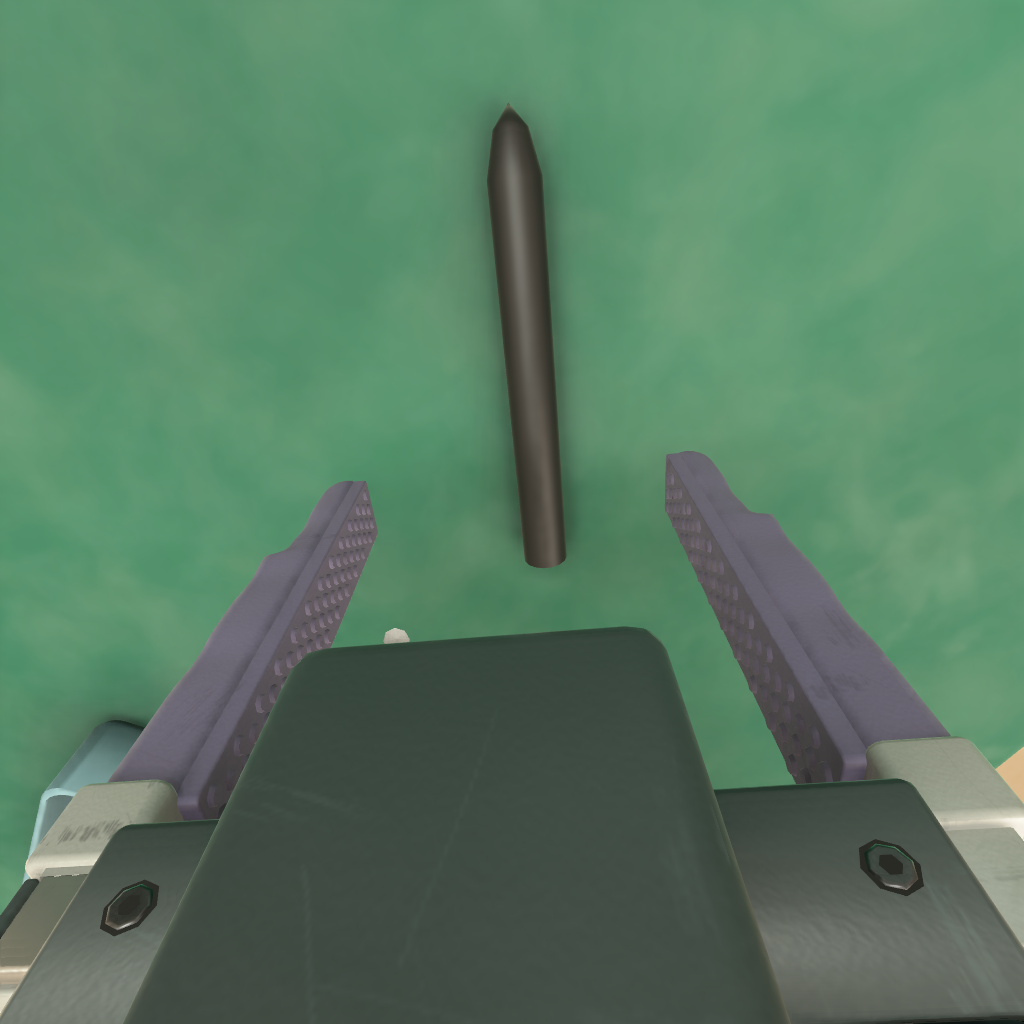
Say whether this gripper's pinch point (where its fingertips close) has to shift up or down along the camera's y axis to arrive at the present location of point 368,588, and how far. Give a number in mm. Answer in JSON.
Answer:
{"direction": "down", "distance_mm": 36}

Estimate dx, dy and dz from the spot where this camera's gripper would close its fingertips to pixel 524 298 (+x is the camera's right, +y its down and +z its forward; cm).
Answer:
(0.2, -5.8, 1.1)

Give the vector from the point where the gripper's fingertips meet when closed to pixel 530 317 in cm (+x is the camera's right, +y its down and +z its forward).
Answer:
(0.4, -5.3, 1.4)

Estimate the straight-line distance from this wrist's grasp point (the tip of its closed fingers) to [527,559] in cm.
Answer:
6.2

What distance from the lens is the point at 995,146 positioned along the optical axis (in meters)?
0.176

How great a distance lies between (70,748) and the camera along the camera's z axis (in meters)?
0.289

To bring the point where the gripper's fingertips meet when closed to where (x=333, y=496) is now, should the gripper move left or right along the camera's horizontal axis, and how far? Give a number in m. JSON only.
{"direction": "left", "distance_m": 0.047}

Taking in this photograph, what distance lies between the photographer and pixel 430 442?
0.715 feet

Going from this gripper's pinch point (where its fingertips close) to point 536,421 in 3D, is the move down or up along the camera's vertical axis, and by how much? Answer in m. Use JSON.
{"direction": "up", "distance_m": 0.024}

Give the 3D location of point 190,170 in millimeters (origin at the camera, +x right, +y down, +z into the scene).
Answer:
(-94, -100, 179)

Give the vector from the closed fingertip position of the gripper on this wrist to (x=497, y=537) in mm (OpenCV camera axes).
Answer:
(-7, 15, 67)

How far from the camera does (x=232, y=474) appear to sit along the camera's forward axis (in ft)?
0.734

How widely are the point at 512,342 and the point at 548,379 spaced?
0.016 m

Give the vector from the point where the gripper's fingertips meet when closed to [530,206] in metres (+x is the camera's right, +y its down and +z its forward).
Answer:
(0.004, -0.080, 0.001)

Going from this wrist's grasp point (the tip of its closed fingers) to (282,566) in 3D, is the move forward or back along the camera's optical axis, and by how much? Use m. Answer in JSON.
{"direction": "back", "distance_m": 0.041}

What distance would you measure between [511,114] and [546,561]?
0.138m

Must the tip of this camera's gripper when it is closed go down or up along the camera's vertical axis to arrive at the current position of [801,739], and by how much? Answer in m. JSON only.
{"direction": "down", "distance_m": 0.037}

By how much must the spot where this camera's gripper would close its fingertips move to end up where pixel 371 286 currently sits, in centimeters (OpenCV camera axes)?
(-4.6, -6.7, 2.5)

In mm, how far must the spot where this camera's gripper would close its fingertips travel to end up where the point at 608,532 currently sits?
76
